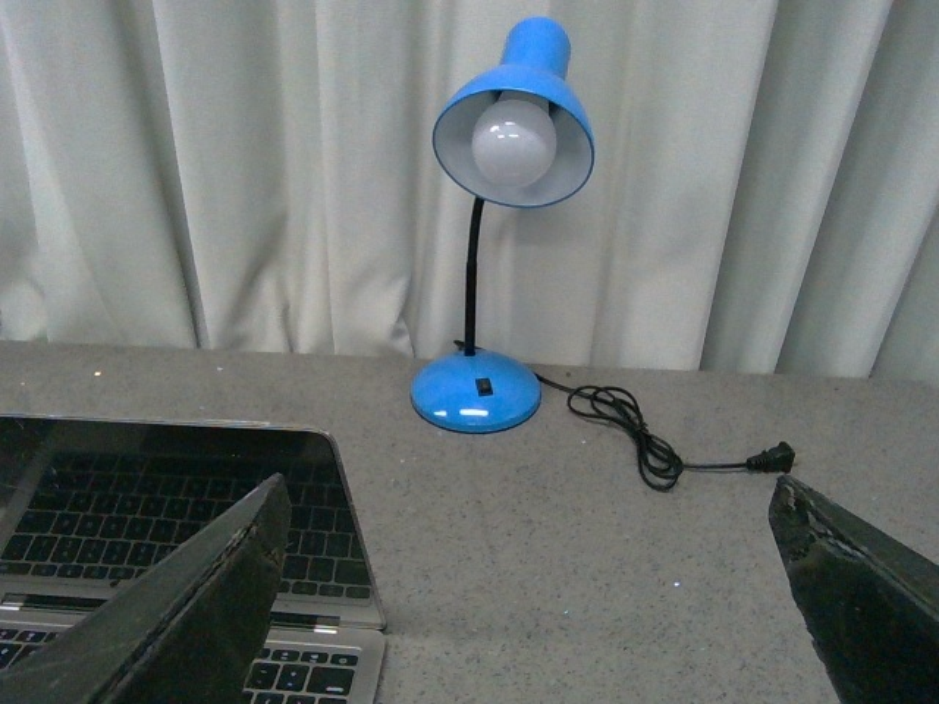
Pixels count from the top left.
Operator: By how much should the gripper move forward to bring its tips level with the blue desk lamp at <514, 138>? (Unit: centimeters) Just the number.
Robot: 33.4
